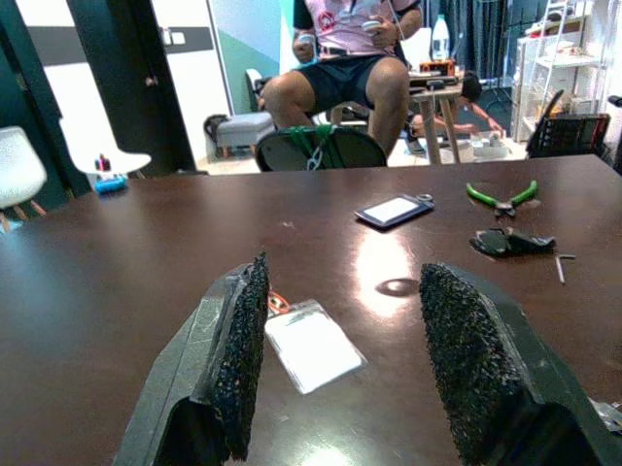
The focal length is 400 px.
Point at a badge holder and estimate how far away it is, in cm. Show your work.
Pixel: (314, 346)
Opposite edges: (280, 360), (339, 326)
Size in the image = sqrt((339 - 280)**2 + (360 - 326)**2) = 68 px
True size ~ 6.4 cm
Distance from the camera = focal length * true size / size in the image = 400 * 6.4 / 68 = 37.6 cm
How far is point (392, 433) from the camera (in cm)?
26.7
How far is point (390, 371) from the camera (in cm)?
31.6
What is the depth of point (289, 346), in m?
0.360
